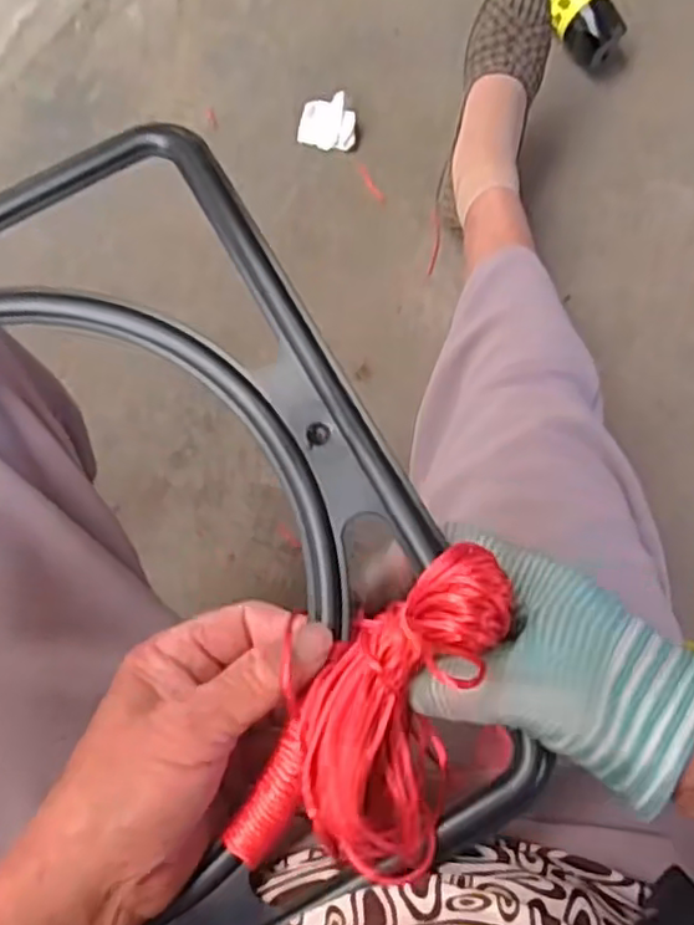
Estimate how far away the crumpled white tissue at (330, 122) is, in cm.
89.4
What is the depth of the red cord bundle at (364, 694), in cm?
28.0
